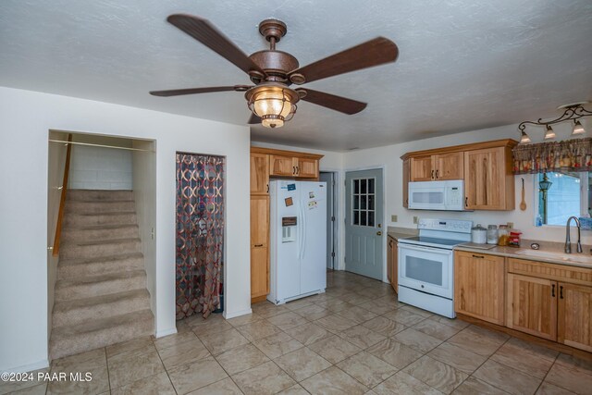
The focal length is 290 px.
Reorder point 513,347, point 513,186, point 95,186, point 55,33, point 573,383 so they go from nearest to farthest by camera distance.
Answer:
point 55,33
point 573,383
point 513,347
point 513,186
point 95,186

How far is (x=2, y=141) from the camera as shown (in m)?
2.37

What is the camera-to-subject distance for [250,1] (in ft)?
4.42

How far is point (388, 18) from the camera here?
1482 millimetres

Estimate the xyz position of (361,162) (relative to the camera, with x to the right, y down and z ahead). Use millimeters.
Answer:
(1215, -655, 5406)

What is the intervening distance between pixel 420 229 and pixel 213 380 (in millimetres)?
3458

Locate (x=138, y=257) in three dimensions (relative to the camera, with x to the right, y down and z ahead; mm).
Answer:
(-2032, 775, 3738)

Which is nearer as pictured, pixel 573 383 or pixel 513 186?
pixel 573 383

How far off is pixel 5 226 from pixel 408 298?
14.3 ft

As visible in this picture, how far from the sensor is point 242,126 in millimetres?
3625

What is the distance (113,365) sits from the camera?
2559mm

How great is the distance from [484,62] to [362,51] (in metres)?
1.37

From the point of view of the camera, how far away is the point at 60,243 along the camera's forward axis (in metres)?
3.61

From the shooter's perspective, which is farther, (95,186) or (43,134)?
(95,186)

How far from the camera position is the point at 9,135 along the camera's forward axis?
94.1 inches

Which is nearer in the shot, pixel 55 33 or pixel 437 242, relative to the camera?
pixel 55 33

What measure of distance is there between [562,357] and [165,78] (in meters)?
4.25

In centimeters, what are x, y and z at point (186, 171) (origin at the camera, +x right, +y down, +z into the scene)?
(-125, -29, 330)

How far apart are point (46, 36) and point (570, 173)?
15.6 ft

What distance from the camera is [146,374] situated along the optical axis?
2445 millimetres

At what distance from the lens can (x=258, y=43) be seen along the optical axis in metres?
1.72

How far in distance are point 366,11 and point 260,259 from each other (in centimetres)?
324

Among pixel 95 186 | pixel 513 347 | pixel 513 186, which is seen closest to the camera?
pixel 513 347
